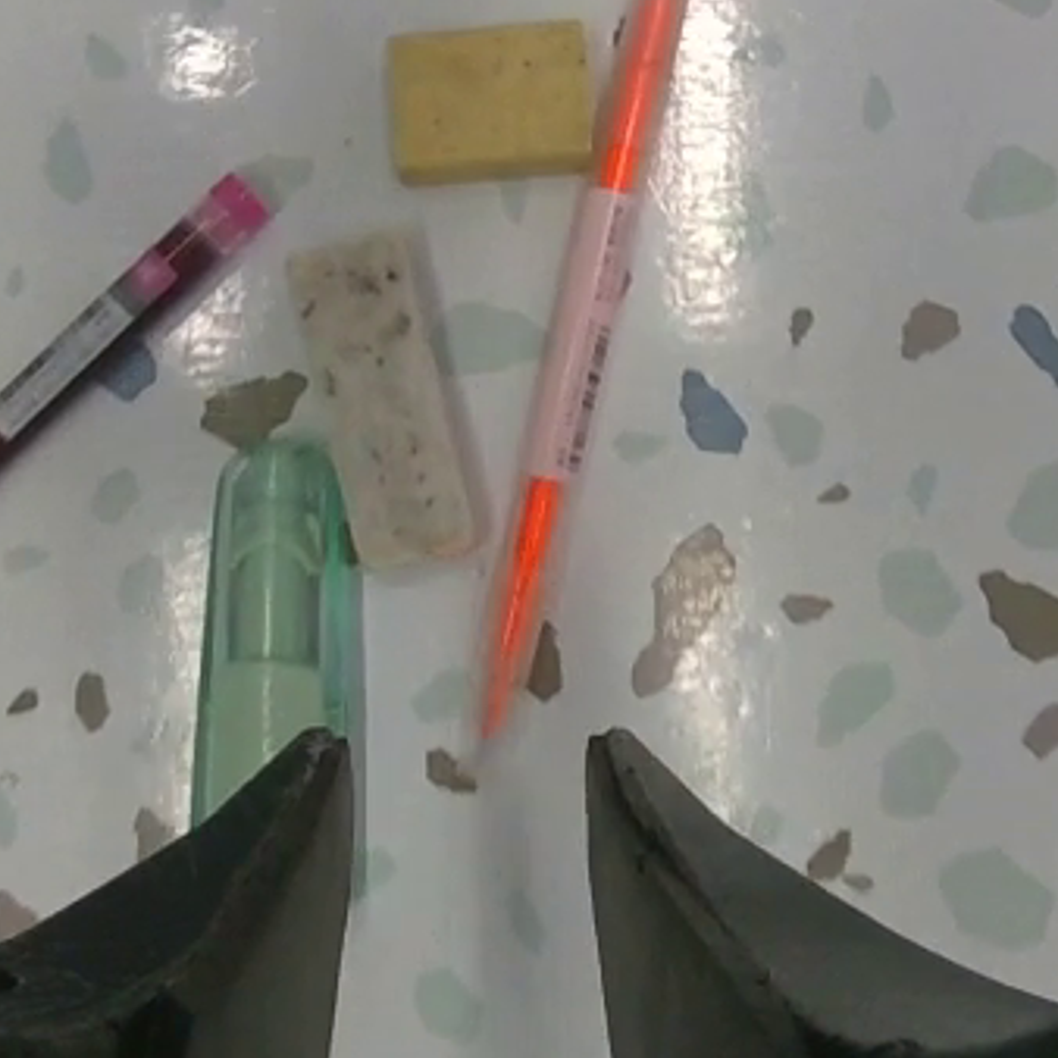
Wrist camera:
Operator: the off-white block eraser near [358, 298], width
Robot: ~1.9 cm
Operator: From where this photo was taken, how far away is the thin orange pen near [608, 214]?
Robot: ~20.6 cm
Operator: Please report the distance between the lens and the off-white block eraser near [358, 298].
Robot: ~20.2 cm
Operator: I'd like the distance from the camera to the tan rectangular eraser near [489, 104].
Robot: ~19.8 cm
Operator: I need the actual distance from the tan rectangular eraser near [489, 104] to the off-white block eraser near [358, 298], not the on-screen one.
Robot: ~3.8 cm
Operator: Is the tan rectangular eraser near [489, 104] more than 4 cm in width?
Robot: No
